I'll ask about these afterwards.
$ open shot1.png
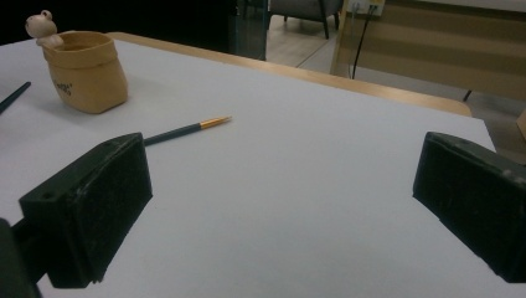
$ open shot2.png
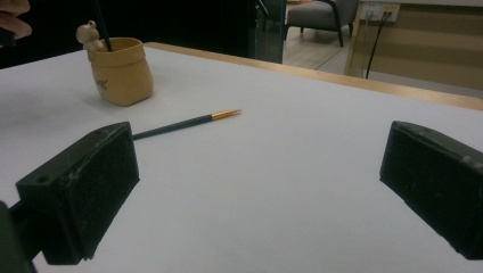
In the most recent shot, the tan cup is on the left.
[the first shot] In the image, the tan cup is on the left.
